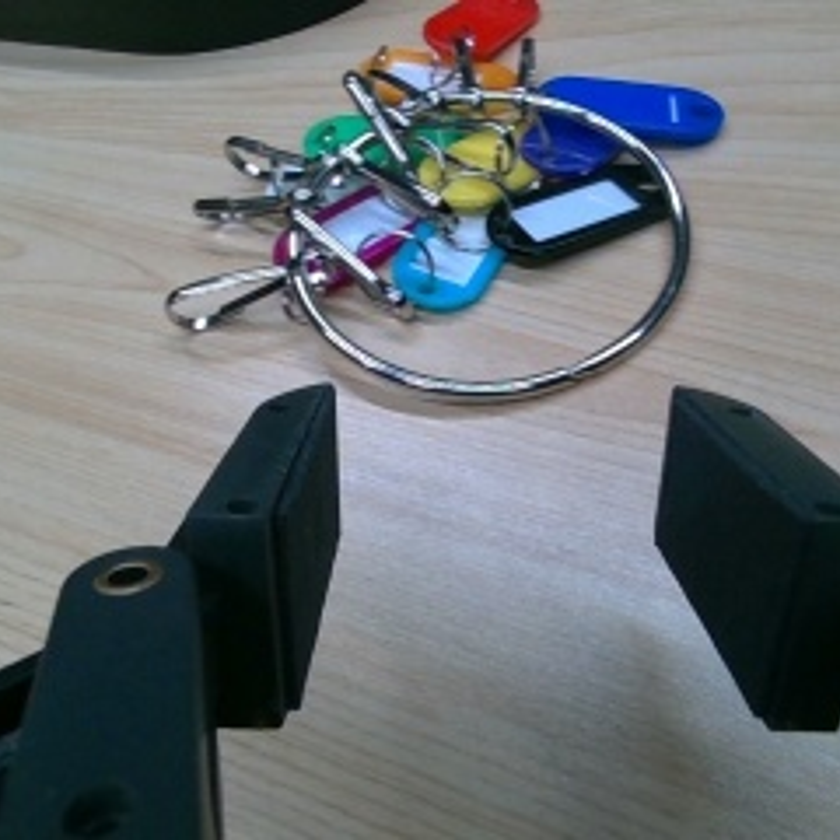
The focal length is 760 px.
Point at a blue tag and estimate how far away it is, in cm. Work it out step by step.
Location: (442, 281)
Endpoints: (393, 264), (502, 264)
Span in pixels = 502 - 393 = 109 px
True span ≈ 2.4 cm
Distance from the camera = focal length · true span / span in pixels = 760 · 2.4 / 109 = 16.7 cm
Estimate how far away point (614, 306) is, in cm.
16.1
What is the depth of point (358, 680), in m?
0.12
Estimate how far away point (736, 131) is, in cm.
19.0
